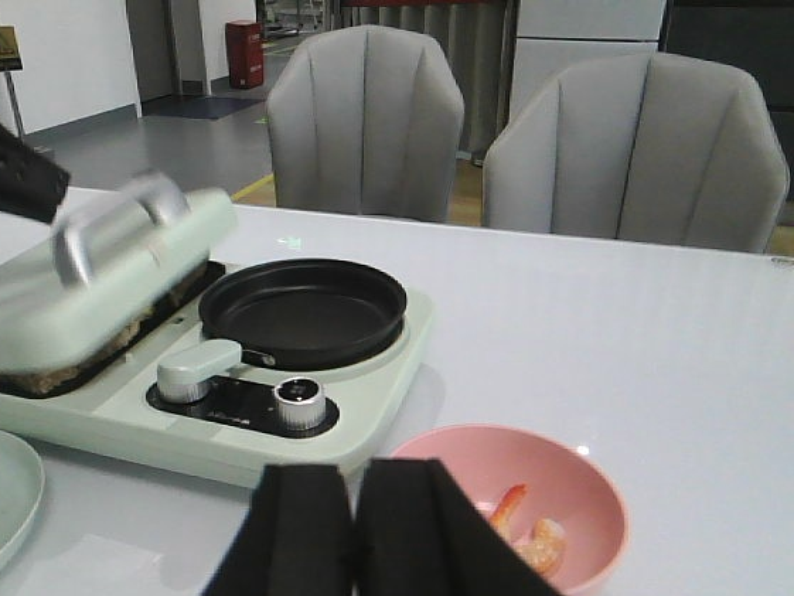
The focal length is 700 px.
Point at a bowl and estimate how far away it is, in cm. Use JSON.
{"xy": [490, 459], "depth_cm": 42.9}
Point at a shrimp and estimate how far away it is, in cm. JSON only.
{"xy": [544, 551], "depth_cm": 39.4}
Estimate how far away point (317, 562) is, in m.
0.08
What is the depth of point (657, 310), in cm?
69.7
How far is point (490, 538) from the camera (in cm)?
8.7
